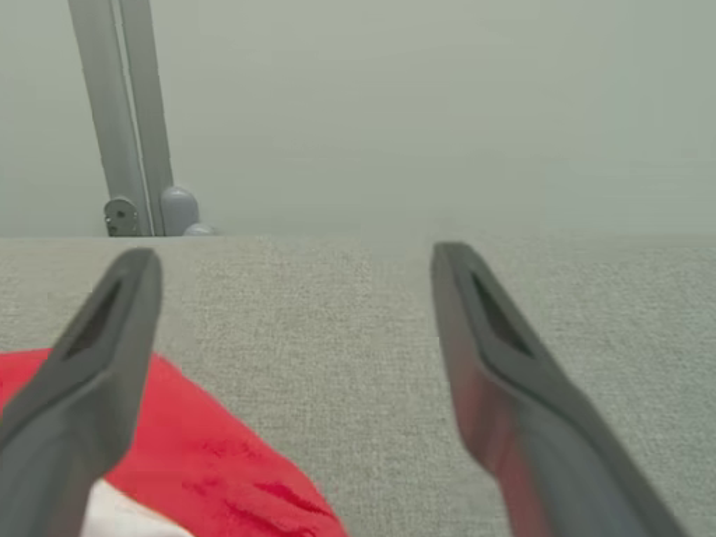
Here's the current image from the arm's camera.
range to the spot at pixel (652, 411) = 316 mm
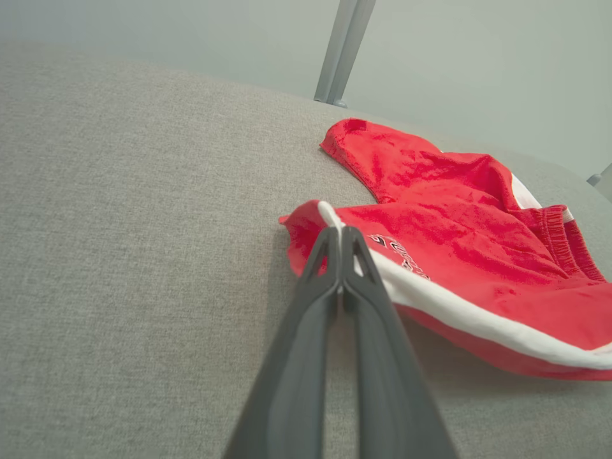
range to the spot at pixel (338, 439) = 173 mm
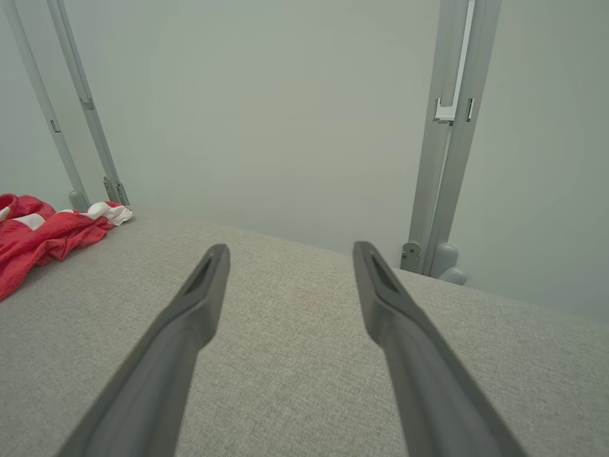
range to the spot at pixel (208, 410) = 207 mm
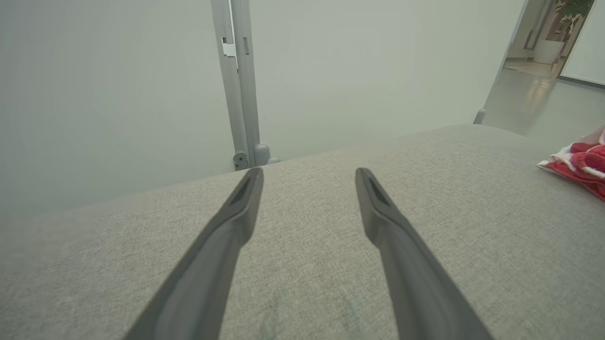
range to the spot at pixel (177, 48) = 439 mm
